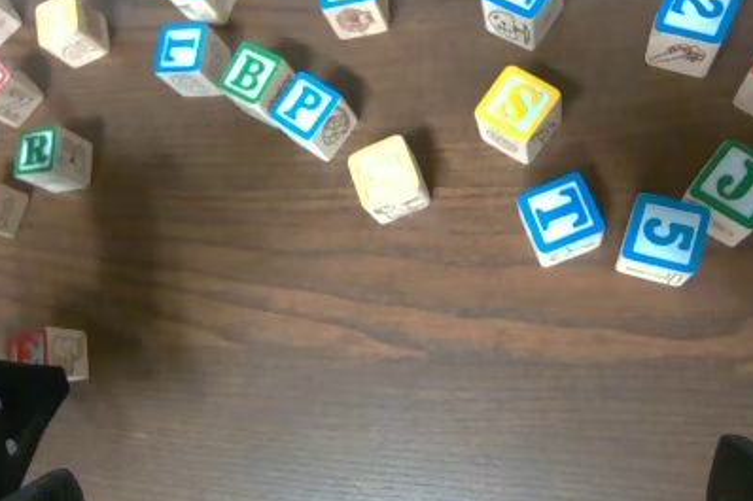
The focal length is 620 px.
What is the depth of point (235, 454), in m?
0.326
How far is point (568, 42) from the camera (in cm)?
31.6
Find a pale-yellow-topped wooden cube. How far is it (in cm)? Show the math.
Position in the image: (70, 27)
Edge pixels: (42, 45), (101, 15)
Size in pixels = √((101 - 42)² + (45 - 15)²) = 66 px
True size ≈ 4.1 cm
Depth = focal length · true size / size in pixels = 620 · 4.1 / 66 = 38.5 cm
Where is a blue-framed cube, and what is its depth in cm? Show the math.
Position in the image: (559, 208)
Edge pixels: (547, 184), (577, 256)
Size in pixels = √((577 - 547)² + (256 - 184)²) = 78 px
True size ≈ 3.5 cm
Depth = focal length · true size / size in pixels = 620 · 3.5 / 78 = 27.8 cm
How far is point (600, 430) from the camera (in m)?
0.279
